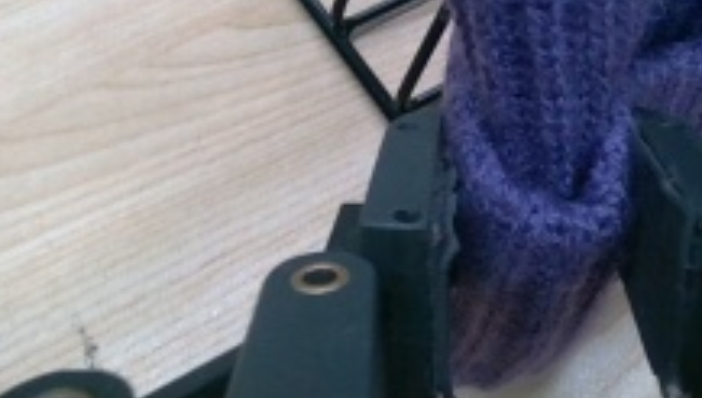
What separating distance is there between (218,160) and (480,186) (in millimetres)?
109

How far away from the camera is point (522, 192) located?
0.274 ft

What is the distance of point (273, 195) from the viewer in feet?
0.578

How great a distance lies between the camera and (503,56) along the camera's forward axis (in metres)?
0.079

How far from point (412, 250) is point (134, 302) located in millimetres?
110

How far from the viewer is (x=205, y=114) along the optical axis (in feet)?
0.614

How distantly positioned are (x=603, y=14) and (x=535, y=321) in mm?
42

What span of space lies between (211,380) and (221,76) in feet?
0.437

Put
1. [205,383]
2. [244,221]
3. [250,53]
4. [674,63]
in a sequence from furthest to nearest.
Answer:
[250,53]
[244,221]
[674,63]
[205,383]

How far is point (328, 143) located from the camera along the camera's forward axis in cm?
18.1

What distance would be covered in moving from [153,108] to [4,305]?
56 mm

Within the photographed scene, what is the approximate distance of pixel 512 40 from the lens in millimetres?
78

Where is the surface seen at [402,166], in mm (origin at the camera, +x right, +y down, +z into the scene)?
(6, -4, 84)

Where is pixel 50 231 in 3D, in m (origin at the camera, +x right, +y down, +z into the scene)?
(-0.069, 0.007, 0.178)

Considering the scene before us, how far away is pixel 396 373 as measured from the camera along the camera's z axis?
0.246 feet

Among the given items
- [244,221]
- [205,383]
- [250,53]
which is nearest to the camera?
[205,383]

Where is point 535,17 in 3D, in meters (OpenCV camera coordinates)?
(0.021, -0.020, 0.076)

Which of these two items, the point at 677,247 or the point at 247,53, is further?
the point at 247,53

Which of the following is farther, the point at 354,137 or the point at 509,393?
the point at 354,137

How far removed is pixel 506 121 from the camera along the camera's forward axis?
0.083 meters

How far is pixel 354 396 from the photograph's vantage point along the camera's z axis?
56 millimetres

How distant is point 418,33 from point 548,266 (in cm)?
12.1

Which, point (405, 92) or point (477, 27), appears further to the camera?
point (405, 92)
